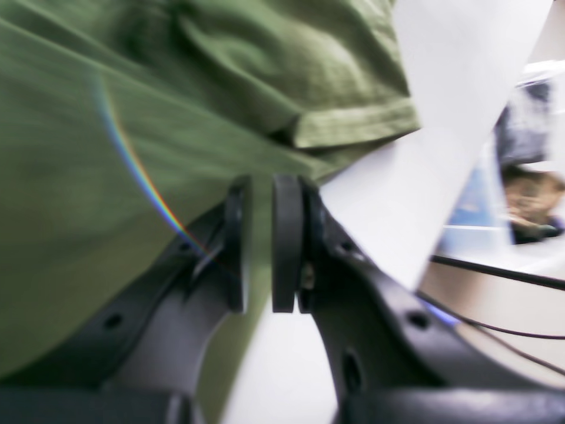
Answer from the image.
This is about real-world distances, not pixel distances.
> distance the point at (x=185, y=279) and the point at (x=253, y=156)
Roughly 8.1 cm.
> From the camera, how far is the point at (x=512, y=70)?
Estimated at 20.1 cm.
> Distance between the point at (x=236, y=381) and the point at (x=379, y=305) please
Approximately 12.6 cm.
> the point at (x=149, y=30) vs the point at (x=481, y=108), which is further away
The point at (x=481, y=108), by depth.
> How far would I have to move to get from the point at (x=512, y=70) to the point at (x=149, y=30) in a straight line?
Straight line: 20.9 cm.
